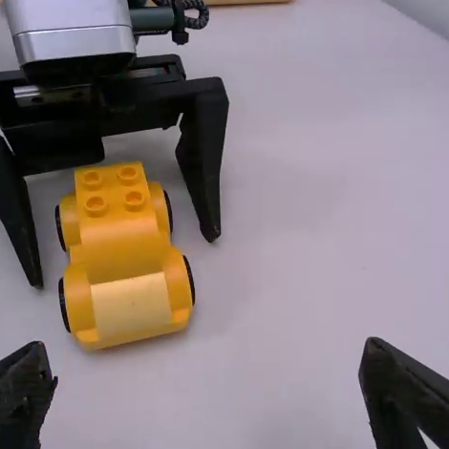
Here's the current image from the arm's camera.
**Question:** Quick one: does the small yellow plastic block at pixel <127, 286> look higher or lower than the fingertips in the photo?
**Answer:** higher

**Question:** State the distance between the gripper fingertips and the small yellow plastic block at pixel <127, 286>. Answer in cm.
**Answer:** 7.1 centimetres

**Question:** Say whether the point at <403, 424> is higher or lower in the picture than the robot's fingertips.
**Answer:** lower

